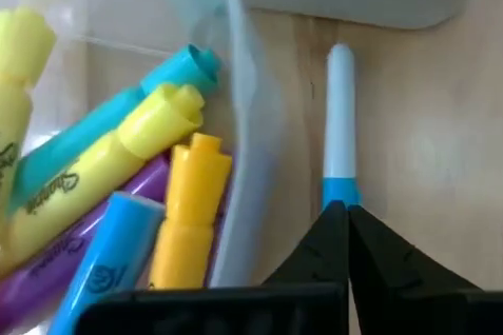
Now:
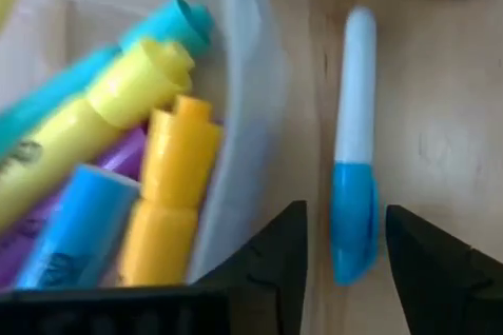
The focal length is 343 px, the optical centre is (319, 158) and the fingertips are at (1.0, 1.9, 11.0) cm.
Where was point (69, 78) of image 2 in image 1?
[98, 117]
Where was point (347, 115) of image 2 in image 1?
[333, 137]
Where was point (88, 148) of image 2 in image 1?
[118, 176]
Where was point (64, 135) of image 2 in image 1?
[98, 166]
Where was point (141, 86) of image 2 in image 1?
[162, 126]
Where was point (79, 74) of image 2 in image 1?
[107, 114]
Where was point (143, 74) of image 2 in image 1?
[163, 115]
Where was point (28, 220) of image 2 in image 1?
[69, 239]
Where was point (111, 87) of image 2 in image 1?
[136, 127]
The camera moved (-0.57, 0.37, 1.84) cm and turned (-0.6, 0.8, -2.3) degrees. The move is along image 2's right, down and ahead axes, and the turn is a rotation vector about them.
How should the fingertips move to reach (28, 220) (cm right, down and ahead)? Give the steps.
Match in image 1: (69, 239)
Lens distortion: small
Corrected for the turn = (69, 239) rotated by (0.6, -0.8, 2.3) degrees = (59, 226)
Shift in x = 59 - 28 = 31 px
Pixels from centre = 59 - 319 = -260 px
Depth = (focal length * move right - pixels from centre * move ahead) / shift = (343 * (-0.57) - (-260) * 1.84) / 31 = (-195.51 - (-478.4)) / 31 = 282.89 / 31 = 9.1 cm
Right of the camera = (x - centre x) * depth / focal length = (28 - 319) * 9.1 / 343 = -7.7 cm
Down from the camera = (y - centre y) * depth / focal length = (220 - 158) * 9.1 / 343 = 1.6 cm
Offset = (right, down, depth) - fingertips = (-7.7, 1.6, 9.1) - (1.0, 1.9, 11.0) = (-8.7, -0.3, -1.9) cm
Is that point where the fingertips would close? no
